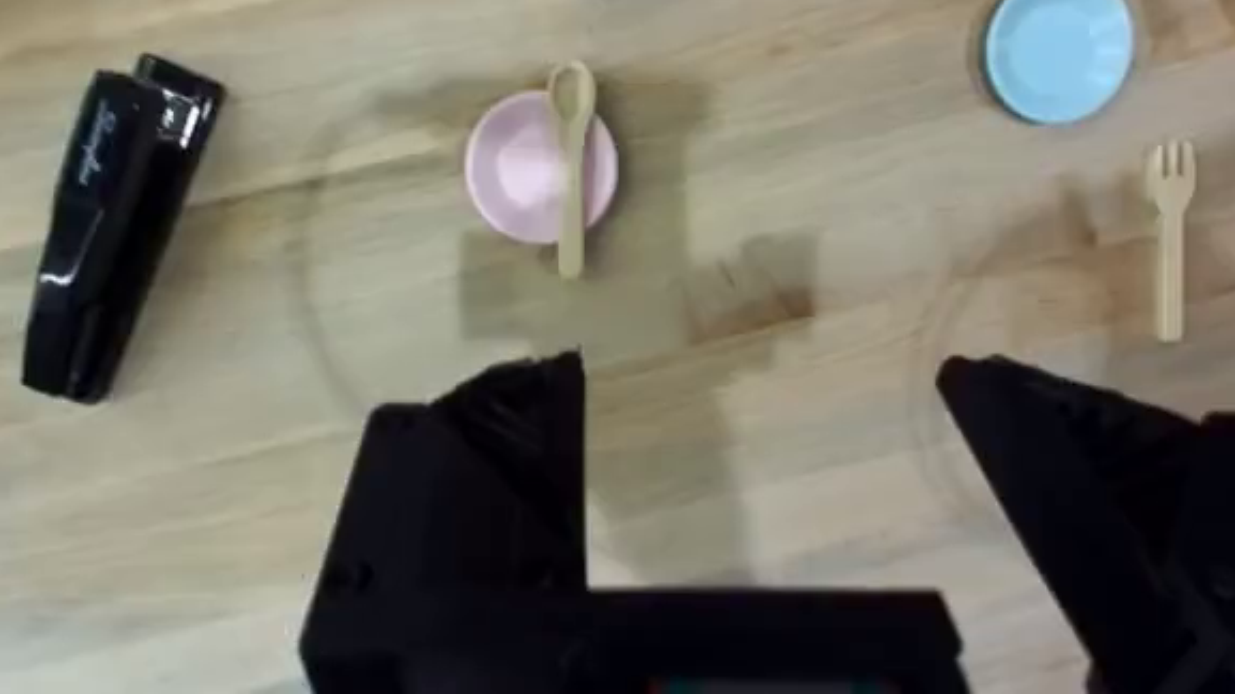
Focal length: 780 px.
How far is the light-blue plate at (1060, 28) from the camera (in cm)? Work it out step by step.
True size ≈ 8.1 cm
Edge pixels: (985, 47), (1133, 47)
Apparent size = 1133 - 985 = 148 px
Distance = focal length * true size / apparent size = 780 * 8.1 / 148 = 42.7 cm
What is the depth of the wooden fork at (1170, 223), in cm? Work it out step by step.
True size ≈ 11.3 cm
Edge pixels: (1170, 142), (1170, 341)
Apparent size = 341 - 142 = 199 px
Distance = focal length * true size / apparent size = 780 * 11.3 / 199 = 44.3 cm
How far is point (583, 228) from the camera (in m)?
0.409
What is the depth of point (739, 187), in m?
0.426
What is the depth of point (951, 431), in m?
0.453
